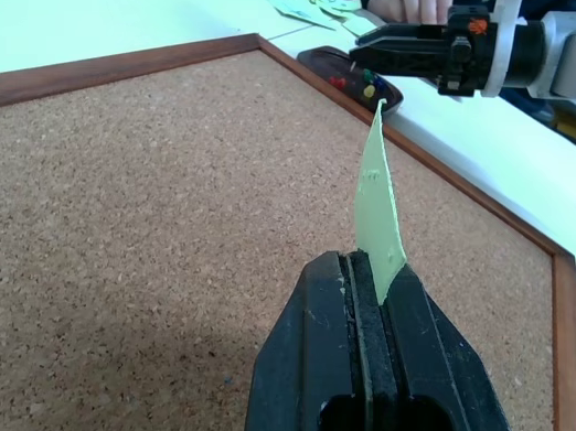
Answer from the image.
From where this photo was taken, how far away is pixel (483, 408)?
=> About 5.6 centimetres.
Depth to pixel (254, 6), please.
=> About 46.9 centimetres.
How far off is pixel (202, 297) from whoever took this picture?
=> About 15.8 centimetres.
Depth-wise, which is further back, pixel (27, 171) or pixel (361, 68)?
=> Pixel (361, 68).
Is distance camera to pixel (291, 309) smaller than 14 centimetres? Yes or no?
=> Yes.
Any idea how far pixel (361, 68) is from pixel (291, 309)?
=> About 34.4 centimetres.
